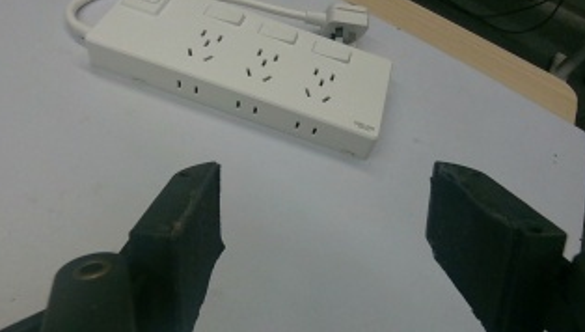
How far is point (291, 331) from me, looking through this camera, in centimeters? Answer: ~21.7 cm
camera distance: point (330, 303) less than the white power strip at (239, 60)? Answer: Yes
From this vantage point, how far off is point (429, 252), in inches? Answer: ~10.3 in
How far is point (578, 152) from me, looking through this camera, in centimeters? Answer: ~34.7 cm
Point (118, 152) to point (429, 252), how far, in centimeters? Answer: ~20.9 cm
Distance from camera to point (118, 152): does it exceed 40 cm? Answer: No
